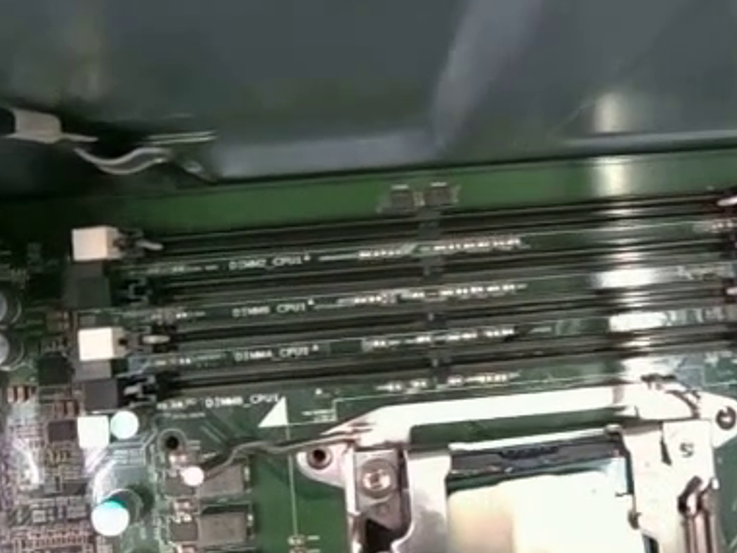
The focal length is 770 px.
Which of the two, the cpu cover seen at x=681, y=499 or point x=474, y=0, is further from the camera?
the cpu cover seen at x=681, y=499
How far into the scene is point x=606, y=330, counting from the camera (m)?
0.174 m
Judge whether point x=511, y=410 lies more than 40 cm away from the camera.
no
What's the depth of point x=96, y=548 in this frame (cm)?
16.8 cm
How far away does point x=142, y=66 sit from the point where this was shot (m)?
0.114 m
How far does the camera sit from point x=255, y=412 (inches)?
6.7 in
